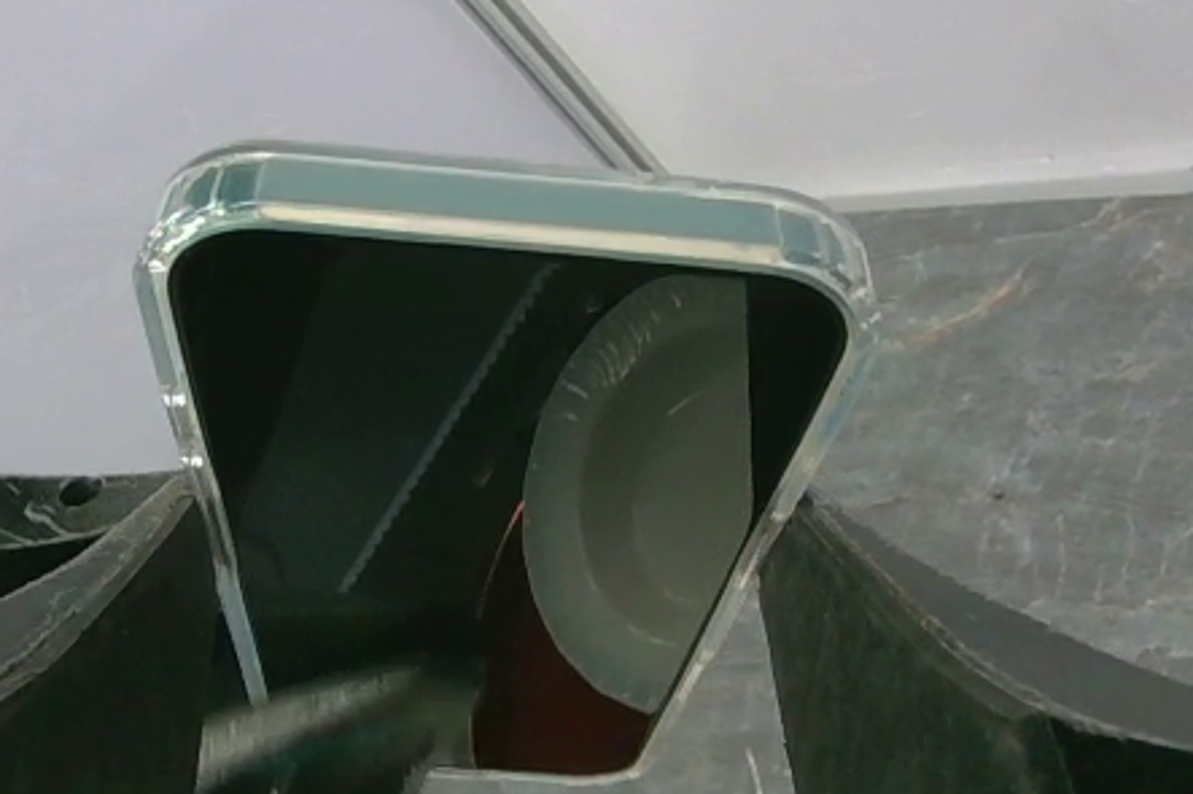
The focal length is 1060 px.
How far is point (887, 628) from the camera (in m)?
0.096
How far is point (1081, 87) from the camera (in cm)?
58.6
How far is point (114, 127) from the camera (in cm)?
75.1
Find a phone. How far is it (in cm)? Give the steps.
Pixel: (502, 415)
Edges: (178, 440), (803, 491)
Size in the image = √((803 − 178)² + (491 − 440)²) = 627 px
Physical size ≈ 7.4 cm
Depth = focal length × physical size ÷ size in the image = 1060 × 7.4 ÷ 627 = 12.5 cm
